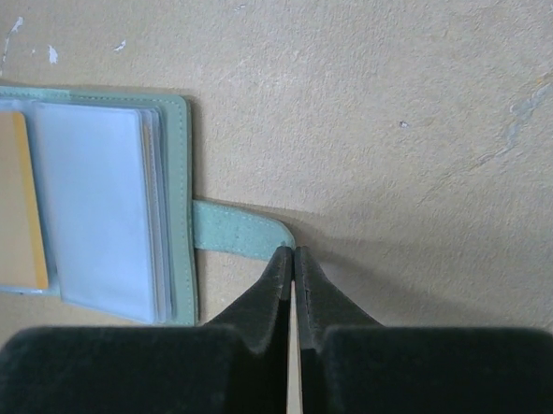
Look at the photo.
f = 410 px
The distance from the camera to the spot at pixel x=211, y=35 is 153 mm.
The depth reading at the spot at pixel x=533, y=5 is 114 mm.
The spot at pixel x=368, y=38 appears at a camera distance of 133 mm.
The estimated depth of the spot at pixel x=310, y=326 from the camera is 78 mm.
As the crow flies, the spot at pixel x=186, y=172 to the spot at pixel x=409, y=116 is 88 mm.
